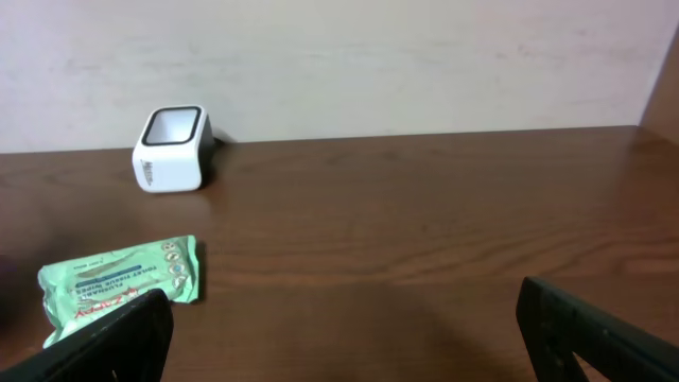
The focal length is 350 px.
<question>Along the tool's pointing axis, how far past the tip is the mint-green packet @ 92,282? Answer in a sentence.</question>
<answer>Ignoring sideways offset, the mint-green packet @ 92,282 is ahead of the fingertips along the gripper's pointing direction by 155 millimetres.</answer>
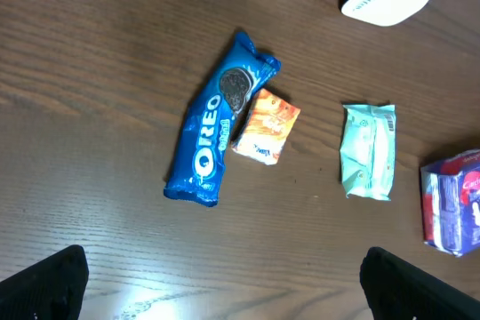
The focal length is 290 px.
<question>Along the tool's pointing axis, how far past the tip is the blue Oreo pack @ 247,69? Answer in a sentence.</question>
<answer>Ignoring sideways offset, the blue Oreo pack @ 247,69 is ahead of the fingertips along the gripper's pointing direction by 243 millimetres.</answer>
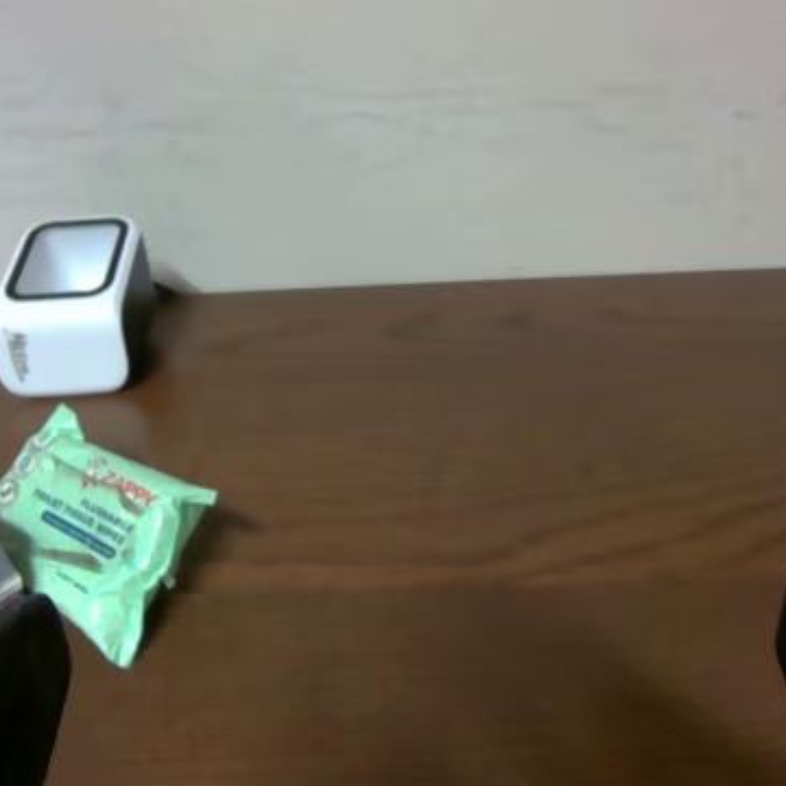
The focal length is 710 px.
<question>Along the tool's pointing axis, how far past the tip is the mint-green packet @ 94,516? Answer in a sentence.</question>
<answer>Ignoring sideways offset, the mint-green packet @ 94,516 is ahead of the fingertips along the gripper's pointing direction by 187 millimetres.</answer>
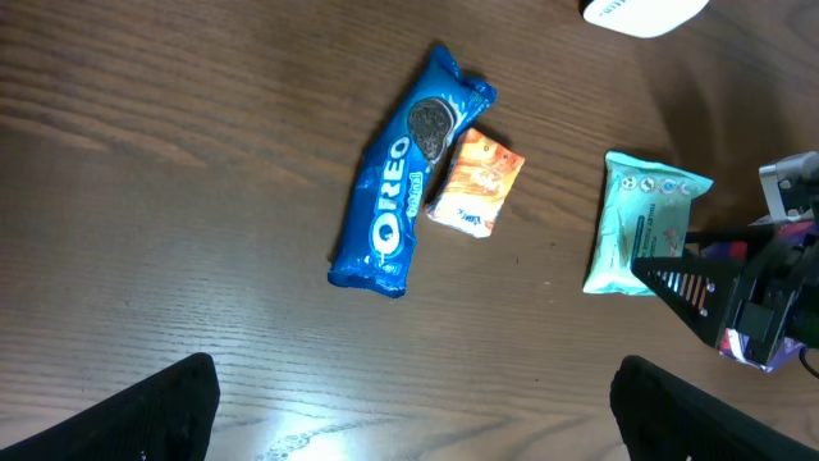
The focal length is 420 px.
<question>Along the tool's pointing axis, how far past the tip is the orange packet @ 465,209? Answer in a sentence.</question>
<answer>Ignoring sideways offset, the orange packet @ 465,209 is ahead of the fingertips along the gripper's pointing direction by 222 millimetres.</answer>
